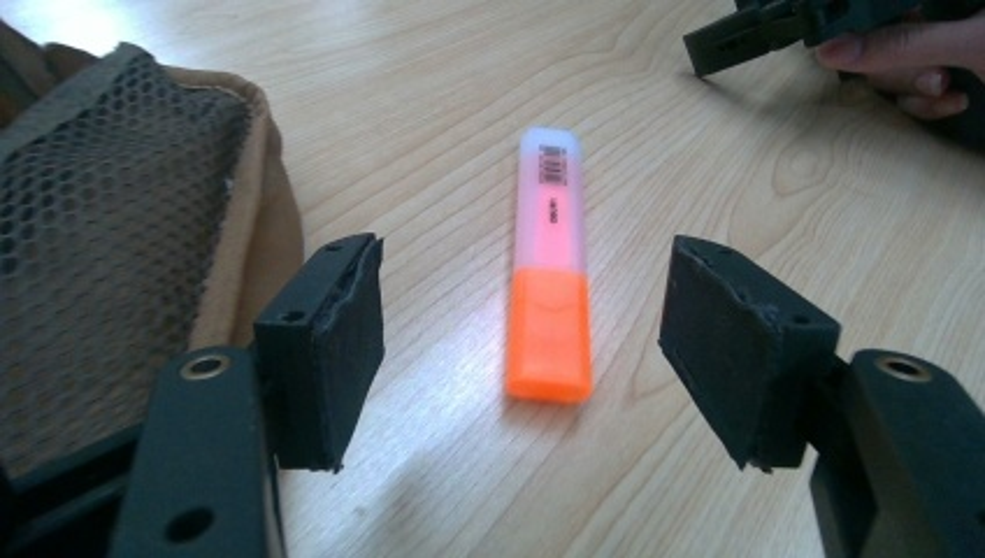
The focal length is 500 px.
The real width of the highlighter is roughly 23 mm.
